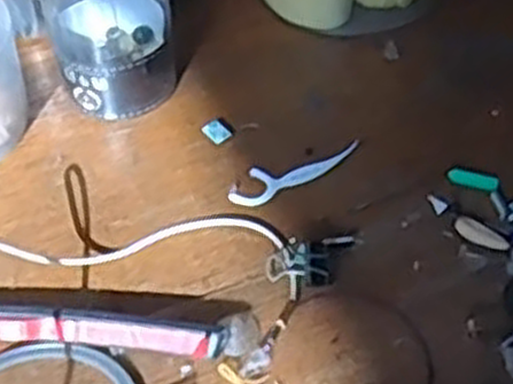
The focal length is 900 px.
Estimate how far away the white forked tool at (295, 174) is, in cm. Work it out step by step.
Opposite edges: (228, 200), (357, 139)
Real size across the line of sight: about 7.3 cm
Size in the image = sqrt((357 - 228)^2 + (200 - 139)^2) = 143 px
Depth = focal length * real size / size in the image = 900 * 7.3 / 143 = 45.9 cm
